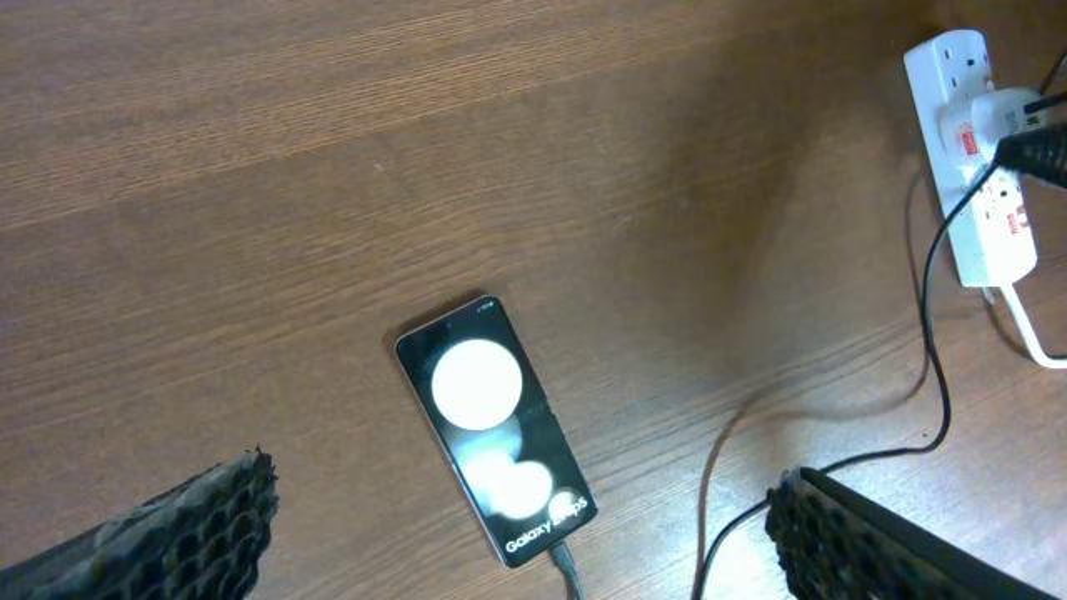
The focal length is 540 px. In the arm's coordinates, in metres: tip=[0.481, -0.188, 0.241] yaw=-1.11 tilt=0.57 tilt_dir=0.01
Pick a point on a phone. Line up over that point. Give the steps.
Phone: pixel (460, 355)
Spot straight below the gripper: (424, 377)
Gap right in the picture ≈ 0.022 m
Gap up in the picture ≈ 0.013 m
Picture right, in the arm's axes = (cos(yaw), sin(yaw)) = (cos(-1.11), sin(-1.11)) = (0.445, -0.896)
Picture up, in the arm's axes = (-sin(yaw), cos(yaw)) = (0.896, 0.445)
Move = gap right * picture right + gap up * picture up = 0.022 * (0.445, -0.896) + 0.013 * (0.896, 0.445) = (0.021, -0.014) m
Target = tip + move = (0.481, -0.188) + (0.021, -0.014) = (0.502, -0.202) m
Distance to move = sqrt(0.021^2 + (-0.014)^2) = 0.025 m
Lined up before moving (within 0.02 m)? 0.025 >= 0.02, so no
